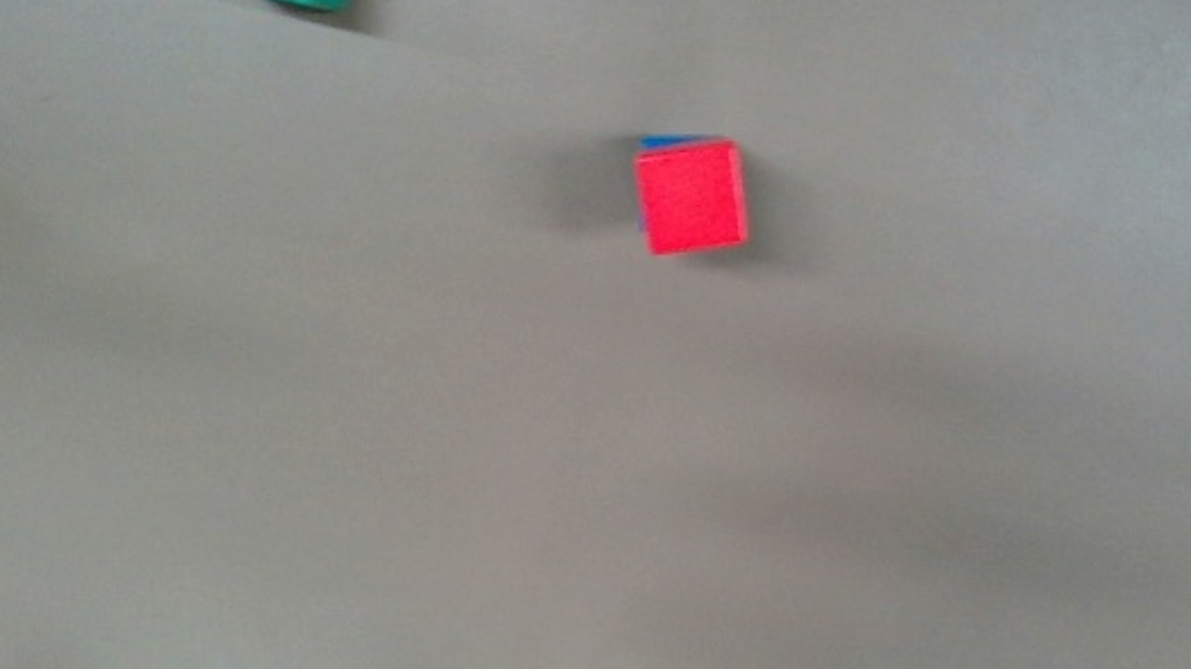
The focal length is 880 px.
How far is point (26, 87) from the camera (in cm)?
49.5
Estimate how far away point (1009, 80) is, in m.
0.504
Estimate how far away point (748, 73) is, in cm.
50.0
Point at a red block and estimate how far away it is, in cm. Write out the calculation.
Pixel: (688, 196)
Endpoints: (691, 137), (691, 251)
Size in pixels = 251 - 137 = 114 px
Physical size ≈ 5.8 cm
Distance = focal length * physical size / size in pixels = 880 * 5.8 / 114 = 44.8 cm
